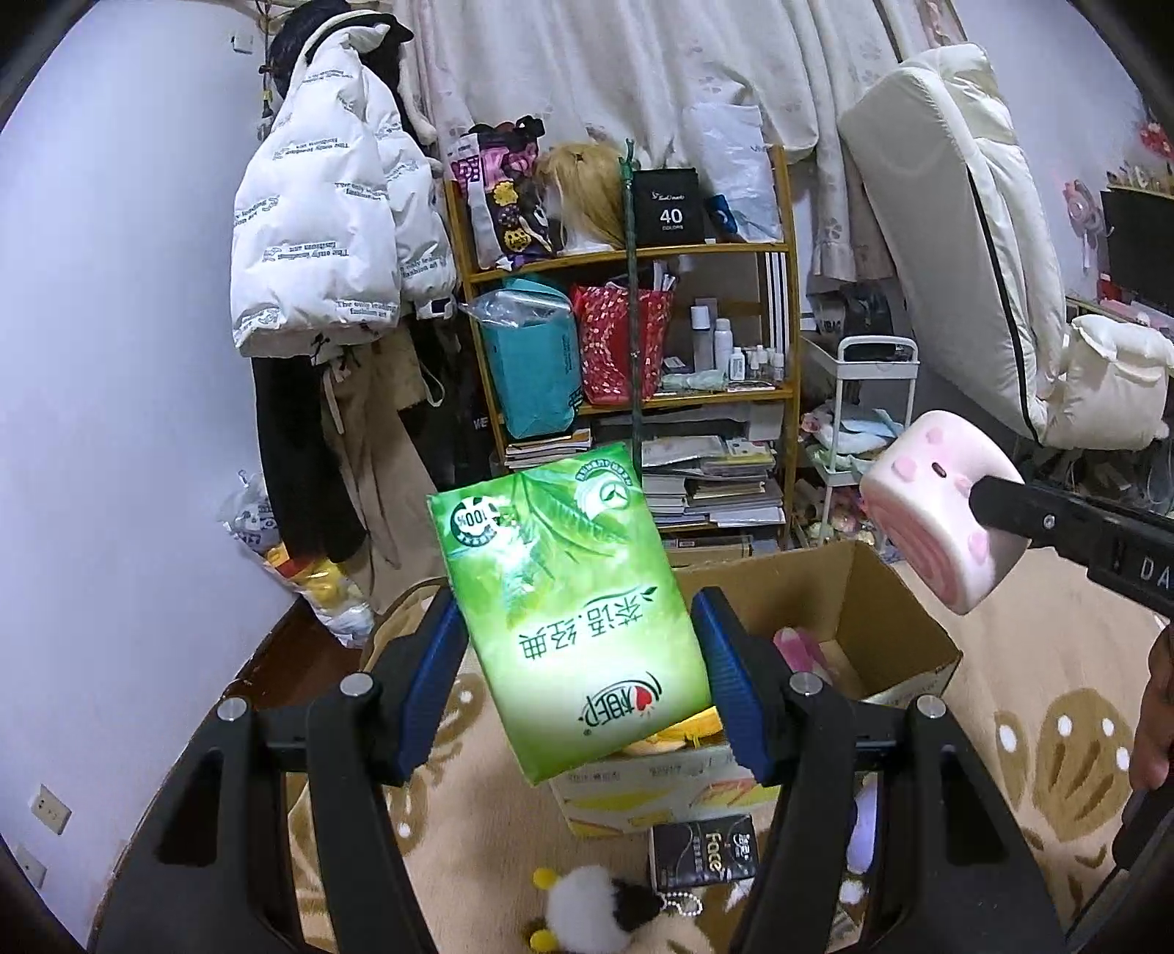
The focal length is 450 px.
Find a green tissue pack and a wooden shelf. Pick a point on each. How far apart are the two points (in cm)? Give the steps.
Green tissue pack: pixel (568, 608), depth ≈ 9.5 cm
Wooden shelf: pixel (722, 249), depth ≈ 78.4 cm
Difference in the image plane ≈ 55.9 cm
Depth difference = 78.4 − 9.5 = 68.9 cm
Straight-line distance = √(difference in the image plane² + depth difference²) = √(55.9² + 68.9²) = 88.7 cm
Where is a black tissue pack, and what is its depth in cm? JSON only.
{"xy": [703, 857], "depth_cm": 18.7}
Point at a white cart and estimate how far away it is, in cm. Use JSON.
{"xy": [874, 410], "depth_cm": 92.4}
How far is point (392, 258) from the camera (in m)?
0.614
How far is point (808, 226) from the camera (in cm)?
94.5
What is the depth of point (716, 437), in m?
1.036
